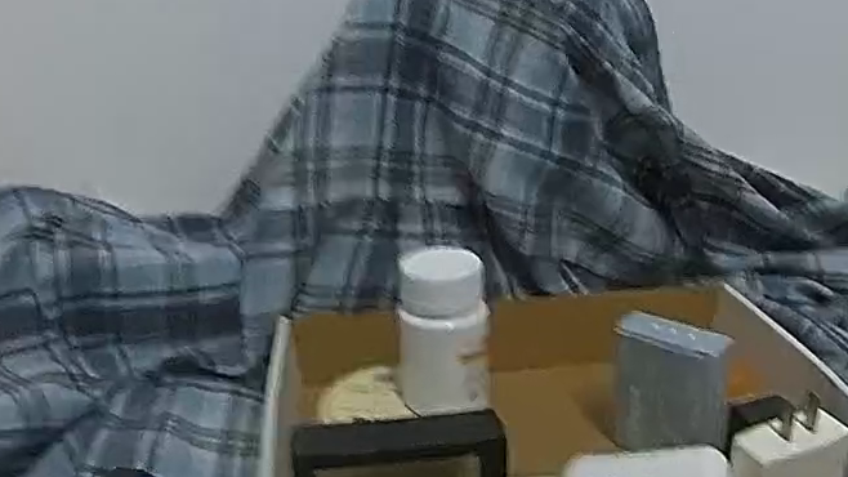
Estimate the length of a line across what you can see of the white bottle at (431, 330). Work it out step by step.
Real size ≈ 3.2 cm
Endpoints: (400, 331), (487, 329)
Size in the image = √((487 - 400)² + (331 - 329)²) = 87 px
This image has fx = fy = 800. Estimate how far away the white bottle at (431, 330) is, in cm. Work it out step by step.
Distance from the camera = focal length × real size / size in the image = 800 × 3.2 / 87 = 29.4 cm
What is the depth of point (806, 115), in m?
0.647
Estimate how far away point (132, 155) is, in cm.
51.2
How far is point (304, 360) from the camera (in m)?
0.392
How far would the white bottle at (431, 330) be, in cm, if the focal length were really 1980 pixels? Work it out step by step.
Distance from the camera = focal length × real size / size in the image = 1980 × 3.2 / 87 = 72.8 cm
